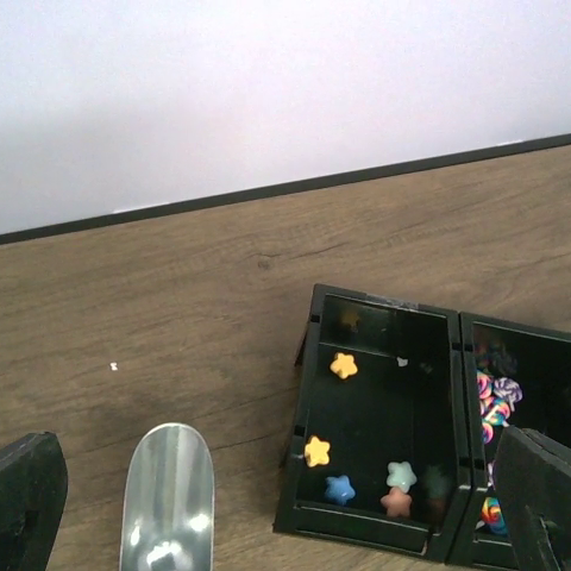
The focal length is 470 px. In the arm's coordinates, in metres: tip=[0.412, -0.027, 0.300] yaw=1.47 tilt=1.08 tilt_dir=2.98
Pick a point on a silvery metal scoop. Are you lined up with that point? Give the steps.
Silvery metal scoop: pixel (168, 526)
Where the gripper would land if it went straight down: below the picture
Gap right in the picture: about -0.049 m
Gap up in the picture: about 0.029 m
Picture right, in the arm's axes = (cos(yaw), sin(yaw)) = (cos(1.47), sin(1.47)) = (0.101, 0.995)
Picture up, in the arm's axes = (-sin(yaw), cos(yaw)) = (-0.995, 0.101)
Move = gap right * picture right + gap up * picture up = -0.049 * (0.101, 0.995) + 0.029 * (-0.995, 0.101) = (-0.034, -0.046) m
Goal = tip + move = (0.412, -0.027) + (-0.034, -0.046) = (0.378, -0.073) m
Length of the move = sqrt((-0.034)^2 + (-0.046)^2) = 0.057 m
Lined up (within 0.02 m)? 0.057 >= 0.02, so no
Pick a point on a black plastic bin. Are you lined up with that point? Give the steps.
Black plastic bin: pixel (397, 411)
Where the gripper would land if it went straight down: below the picture
Gap right in the picture: about 0.133 m
Gap up in the picture: about 0.128 m
Picture right, in the arm's axes = (cos(yaw), sin(yaw)) = (cos(1.47), sin(1.47)) = (0.101, 0.995)
Picture up, in the arm's axes = (-sin(yaw), cos(yaw)) = (-0.995, 0.101)
Move = gap right * picture right + gap up * picture up = 0.133 * (0.101, 0.995) + 0.128 * (-0.995, 0.101) = (-0.114, 0.145) m
Goal = tip + move = (0.412, -0.027) + (-0.114, 0.145) = (0.298, 0.118) m
Length of the move = sqrt((-0.114)^2 + 0.145^2) = 0.184 m
Lined up (within 0.02 m)? 0.184 >= 0.02, so no
